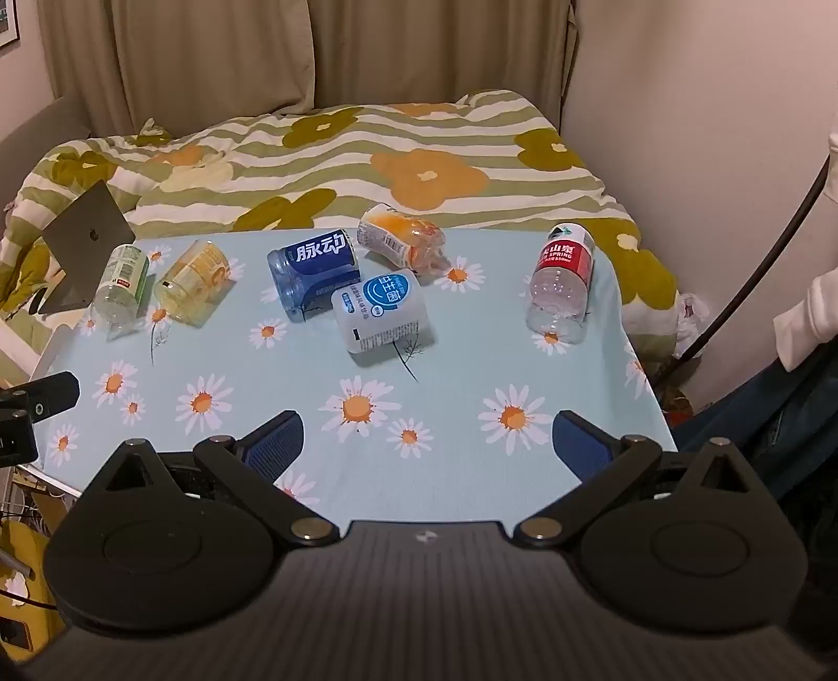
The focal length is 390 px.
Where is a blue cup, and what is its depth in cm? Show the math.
Location: (315, 273)
Edges: (276, 290), (357, 264)
Apparent size = sqrt((357 - 276)**2 + (290 - 264)**2) = 85 px
Real size ~ 8.5 cm
Distance from the camera = focal length * real size / apparent size = 390 * 8.5 / 85 = 39.0 cm
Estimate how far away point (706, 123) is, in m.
0.605
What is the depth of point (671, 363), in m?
0.650
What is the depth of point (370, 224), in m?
0.417
